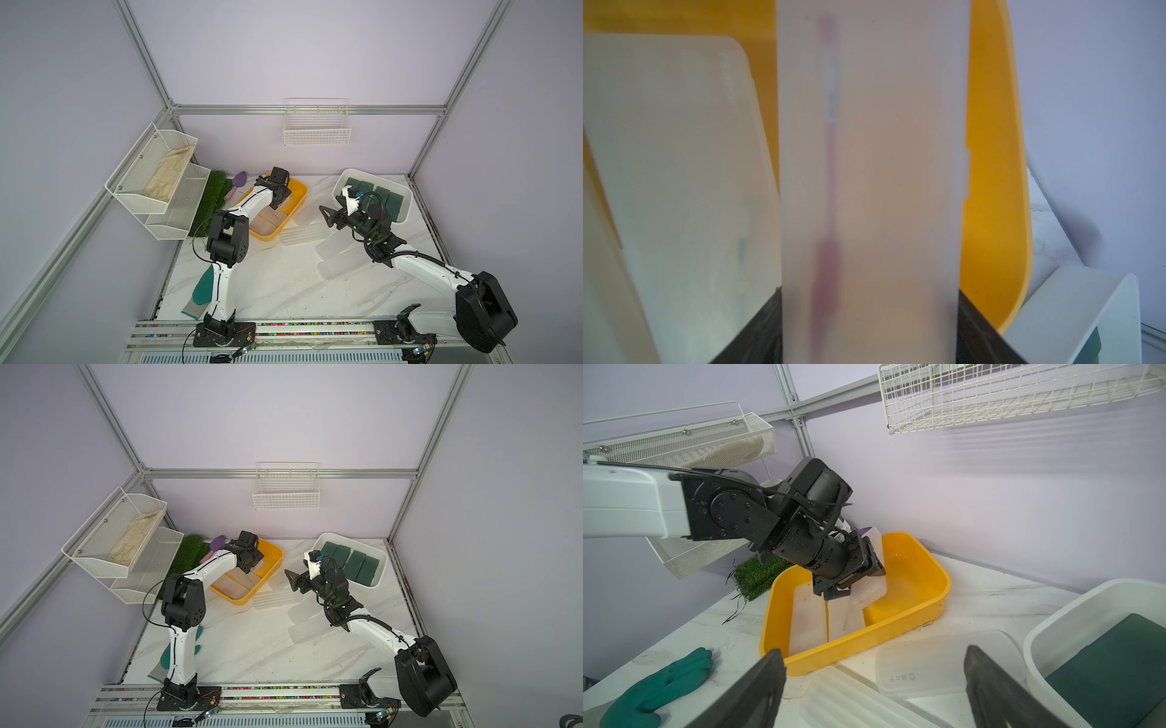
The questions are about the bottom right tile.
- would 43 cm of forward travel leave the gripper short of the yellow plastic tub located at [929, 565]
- no
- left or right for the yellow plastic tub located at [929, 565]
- For the yellow plastic tub located at [929, 565], it's right.
